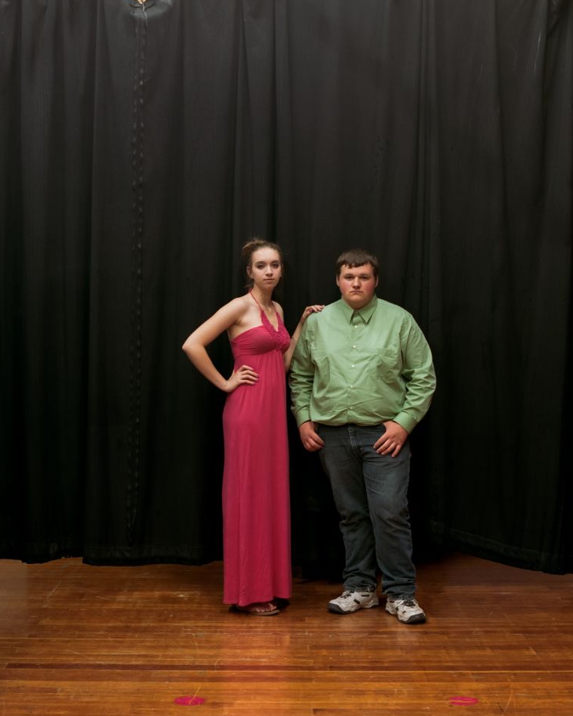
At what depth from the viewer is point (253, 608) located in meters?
3.27

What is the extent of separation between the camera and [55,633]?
3103 millimetres

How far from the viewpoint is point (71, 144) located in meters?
3.35

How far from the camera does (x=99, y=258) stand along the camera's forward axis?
131 inches

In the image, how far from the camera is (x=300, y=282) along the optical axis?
135 inches

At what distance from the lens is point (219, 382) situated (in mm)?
3262

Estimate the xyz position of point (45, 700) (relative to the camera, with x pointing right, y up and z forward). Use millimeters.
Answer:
(-670, -951, 2633)

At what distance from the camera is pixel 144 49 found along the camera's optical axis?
10.9 feet

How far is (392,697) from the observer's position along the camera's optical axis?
264 centimetres

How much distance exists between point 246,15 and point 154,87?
17.1 inches

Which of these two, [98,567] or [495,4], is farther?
[98,567]

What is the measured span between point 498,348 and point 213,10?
164cm

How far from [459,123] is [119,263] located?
4.45 feet

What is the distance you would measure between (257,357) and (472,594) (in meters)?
1.21

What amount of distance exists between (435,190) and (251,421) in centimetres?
107

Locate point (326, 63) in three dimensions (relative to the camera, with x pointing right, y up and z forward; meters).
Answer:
(0.15, 1.08, 3.26)

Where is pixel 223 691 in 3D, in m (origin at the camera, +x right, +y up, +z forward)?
(-0.18, -0.95, 2.68)

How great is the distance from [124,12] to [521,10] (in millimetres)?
1463

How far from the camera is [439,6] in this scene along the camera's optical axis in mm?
3234
